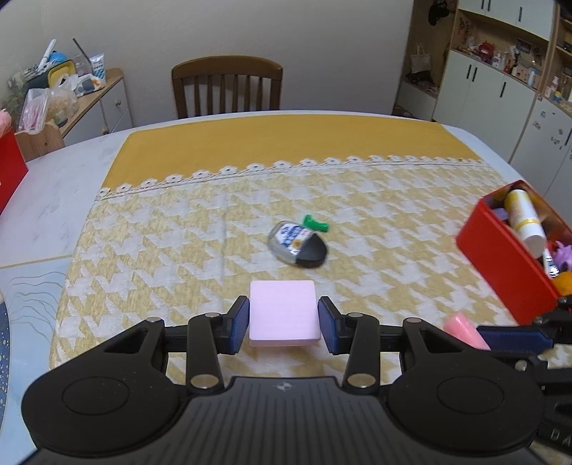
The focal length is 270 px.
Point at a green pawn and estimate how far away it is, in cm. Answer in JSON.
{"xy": [315, 223], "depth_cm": 25.7}
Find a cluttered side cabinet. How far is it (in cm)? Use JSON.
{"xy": [96, 96], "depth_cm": 57.4}
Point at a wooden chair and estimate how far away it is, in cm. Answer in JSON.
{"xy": [227, 67], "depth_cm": 83.8}
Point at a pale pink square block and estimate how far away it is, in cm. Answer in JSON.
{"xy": [282, 307], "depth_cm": 15.3}
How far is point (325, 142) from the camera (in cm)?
38.7
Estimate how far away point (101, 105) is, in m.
0.602
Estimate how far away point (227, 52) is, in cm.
85.8
